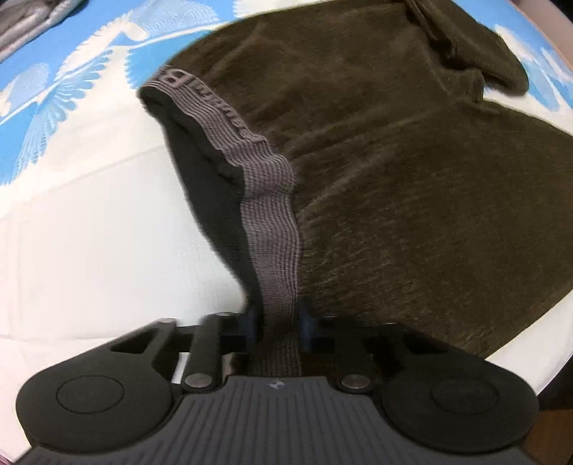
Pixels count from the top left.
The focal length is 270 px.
The depth of the spot at pixel (x=80, y=231) is 18.2 cm.
The 3D distance between the spot at pixel (x=102, y=247) and the spot at pixel (x=354, y=309) comes to 19.7 cm.
Relative to the camera, the spot at pixel (x=76, y=159) sits at a depth of 19.9 cm.
The spot at pixel (x=367, y=87) appears at a camera distance of 19.9 cm.
Seen from the camera, the spot at pixel (x=323, y=97) lies at a depth of 19.3 cm.
Of the pair the spot at pixel (x=354, y=309) and the spot at pixel (x=148, y=180), the one farther out is the spot at pixel (x=148, y=180).
In this image, the depth of the spot at pixel (x=102, y=247) is roughly 18.0 cm.
In the real scene, the spot at pixel (x=367, y=87) and the spot at pixel (x=323, y=97) are separated by 4.7 cm, point to point.
